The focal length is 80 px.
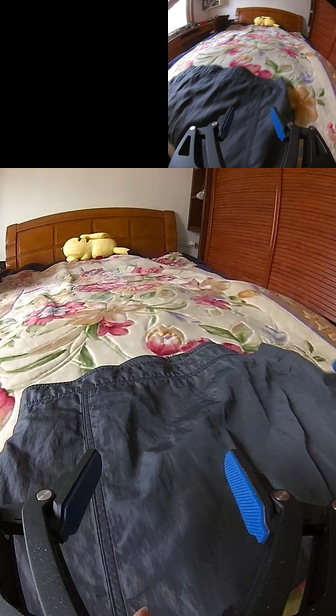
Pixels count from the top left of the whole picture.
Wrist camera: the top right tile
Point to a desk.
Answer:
(182, 37)

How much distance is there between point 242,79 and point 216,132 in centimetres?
18.2

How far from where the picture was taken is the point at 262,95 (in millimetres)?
196

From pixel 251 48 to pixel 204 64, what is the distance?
263 mm

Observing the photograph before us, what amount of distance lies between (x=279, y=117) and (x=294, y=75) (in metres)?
0.24

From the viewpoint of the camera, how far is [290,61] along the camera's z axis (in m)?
0.34

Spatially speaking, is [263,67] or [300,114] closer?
[300,114]

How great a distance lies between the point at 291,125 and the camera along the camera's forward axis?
0.06 metres

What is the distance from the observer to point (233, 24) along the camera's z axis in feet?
3.94

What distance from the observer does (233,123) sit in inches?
5.69

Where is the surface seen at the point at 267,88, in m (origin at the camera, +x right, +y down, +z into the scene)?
(0.041, 0.012, 0.212)

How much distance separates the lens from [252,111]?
0.17m

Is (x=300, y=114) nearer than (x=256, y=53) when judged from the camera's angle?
Yes

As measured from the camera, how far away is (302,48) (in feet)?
1.59

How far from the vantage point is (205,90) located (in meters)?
0.19

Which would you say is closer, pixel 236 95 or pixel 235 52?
pixel 236 95

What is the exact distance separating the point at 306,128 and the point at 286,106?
4.22 inches

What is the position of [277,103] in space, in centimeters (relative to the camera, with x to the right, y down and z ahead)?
(5.9, 4.5, 17.3)
